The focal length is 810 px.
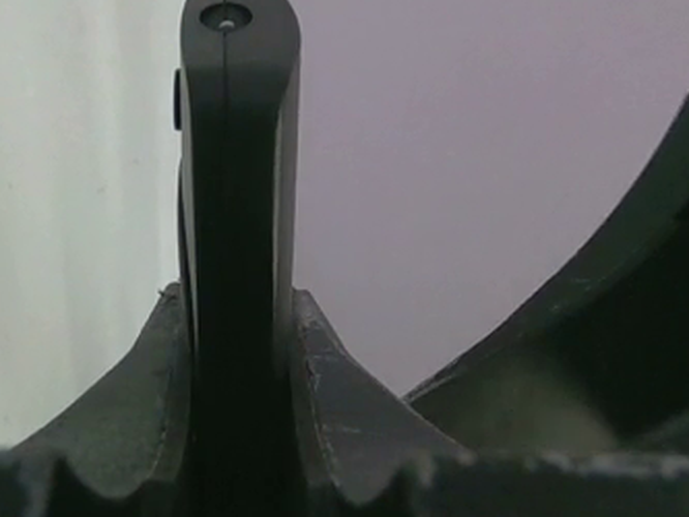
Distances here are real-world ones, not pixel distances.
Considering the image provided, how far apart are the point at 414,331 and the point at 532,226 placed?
0.143m

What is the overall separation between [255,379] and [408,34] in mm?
658

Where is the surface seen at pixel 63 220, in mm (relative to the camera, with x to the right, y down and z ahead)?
(-130, -18, 361)

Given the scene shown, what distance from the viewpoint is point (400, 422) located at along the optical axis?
9.3cm

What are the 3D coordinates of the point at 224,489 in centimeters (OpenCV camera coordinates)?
(-1.6, 3.0, 10.7)

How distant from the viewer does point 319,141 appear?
741 mm

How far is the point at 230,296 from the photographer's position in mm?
96

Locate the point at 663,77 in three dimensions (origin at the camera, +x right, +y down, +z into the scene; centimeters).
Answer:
(27.1, -15.6, 71.0)

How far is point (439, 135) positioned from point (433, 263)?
0.117 metres

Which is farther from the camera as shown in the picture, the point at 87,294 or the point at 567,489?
the point at 87,294

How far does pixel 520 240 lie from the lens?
0.746 metres

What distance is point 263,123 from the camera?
85mm

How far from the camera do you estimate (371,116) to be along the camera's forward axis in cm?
73.5

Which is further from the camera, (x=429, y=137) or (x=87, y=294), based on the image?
(x=429, y=137)

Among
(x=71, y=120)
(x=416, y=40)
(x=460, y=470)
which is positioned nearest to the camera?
(x=460, y=470)

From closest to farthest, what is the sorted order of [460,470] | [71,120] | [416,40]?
[460,470], [71,120], [416,40]

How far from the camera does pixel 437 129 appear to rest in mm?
733

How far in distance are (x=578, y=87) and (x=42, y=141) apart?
0.515 metres

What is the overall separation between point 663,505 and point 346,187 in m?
0.710

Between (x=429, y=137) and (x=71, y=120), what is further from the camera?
(x=429, y=137)

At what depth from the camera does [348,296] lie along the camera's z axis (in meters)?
0.767

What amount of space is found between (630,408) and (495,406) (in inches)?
1.42

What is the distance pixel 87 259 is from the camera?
1.286 ft
